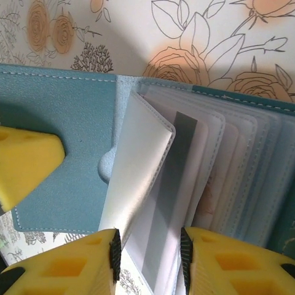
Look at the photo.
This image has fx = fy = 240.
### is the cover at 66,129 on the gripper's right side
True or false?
false

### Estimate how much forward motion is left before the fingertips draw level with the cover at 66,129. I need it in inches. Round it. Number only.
2

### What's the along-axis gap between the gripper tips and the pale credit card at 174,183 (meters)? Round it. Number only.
0.01

